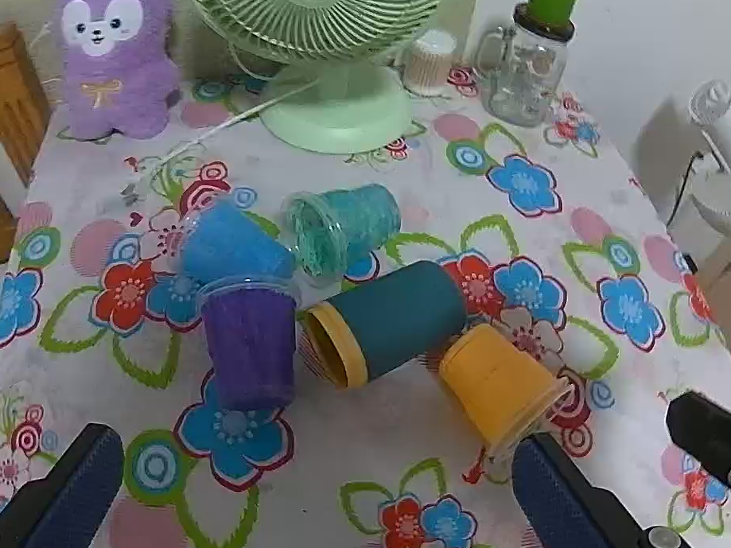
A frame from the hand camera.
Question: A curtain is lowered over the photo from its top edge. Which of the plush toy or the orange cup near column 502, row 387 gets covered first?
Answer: the plush toy

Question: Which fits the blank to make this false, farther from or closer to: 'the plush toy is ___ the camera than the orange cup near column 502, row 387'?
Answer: closer to

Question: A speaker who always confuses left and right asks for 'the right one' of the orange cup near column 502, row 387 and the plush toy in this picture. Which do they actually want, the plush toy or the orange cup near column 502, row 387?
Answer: the plush toy

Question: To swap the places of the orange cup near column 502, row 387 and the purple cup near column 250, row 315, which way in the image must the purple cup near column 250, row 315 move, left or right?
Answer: right

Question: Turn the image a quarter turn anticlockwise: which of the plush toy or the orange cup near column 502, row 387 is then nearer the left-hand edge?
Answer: the plush toy

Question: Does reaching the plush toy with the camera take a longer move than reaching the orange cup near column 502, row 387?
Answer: yes

